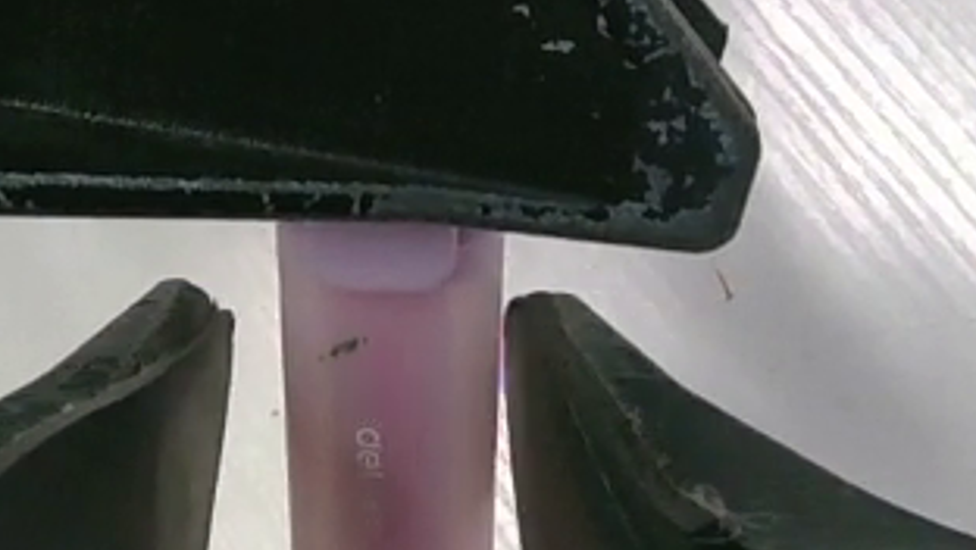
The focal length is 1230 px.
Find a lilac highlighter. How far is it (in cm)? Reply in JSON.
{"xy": [386, 307], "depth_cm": 13.3}
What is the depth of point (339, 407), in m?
0.137
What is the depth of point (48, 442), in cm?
9.1
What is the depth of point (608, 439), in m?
0.093
